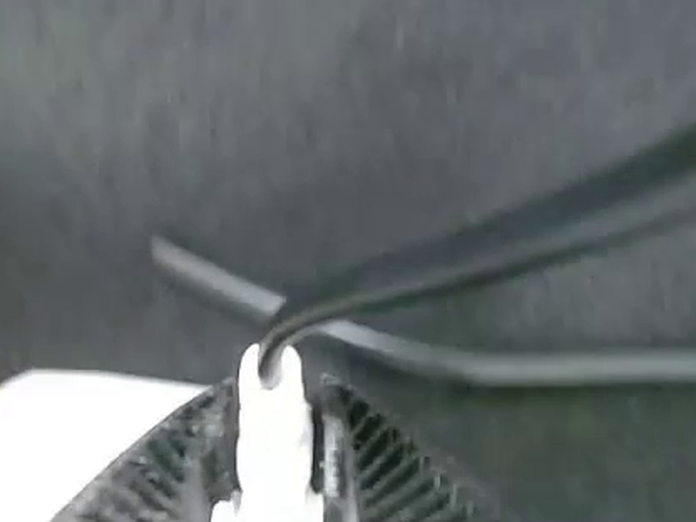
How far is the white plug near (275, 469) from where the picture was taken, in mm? 120
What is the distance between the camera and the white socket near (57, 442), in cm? 14.9
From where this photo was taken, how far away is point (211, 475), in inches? 4.3
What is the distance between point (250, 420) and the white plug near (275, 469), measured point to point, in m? 0.009
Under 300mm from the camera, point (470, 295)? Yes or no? yes
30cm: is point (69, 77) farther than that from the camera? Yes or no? no
